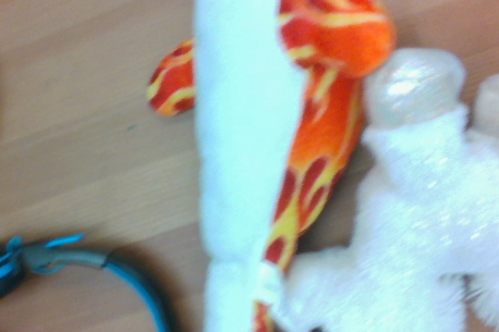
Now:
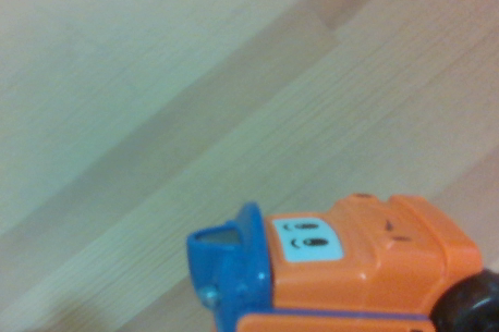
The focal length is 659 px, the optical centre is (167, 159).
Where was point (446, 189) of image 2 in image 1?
out of view
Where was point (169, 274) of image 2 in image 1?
out of view
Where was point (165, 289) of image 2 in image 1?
out of view
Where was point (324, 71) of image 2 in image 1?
out of view
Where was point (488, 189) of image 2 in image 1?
out of view
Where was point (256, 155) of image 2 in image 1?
out of view
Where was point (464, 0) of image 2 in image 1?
out of view
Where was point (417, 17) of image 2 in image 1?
out of view
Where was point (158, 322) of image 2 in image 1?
out of view
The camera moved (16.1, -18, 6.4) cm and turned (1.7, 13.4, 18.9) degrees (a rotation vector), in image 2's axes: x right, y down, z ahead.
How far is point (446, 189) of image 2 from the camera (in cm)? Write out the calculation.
Same point in image 1: out of view, so can't triangulate
Depth ≈ 33.0 cm
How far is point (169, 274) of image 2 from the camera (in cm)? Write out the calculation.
Same point in image 1: out of view, so can't triangulate
Depth ≈ 33.1 cm
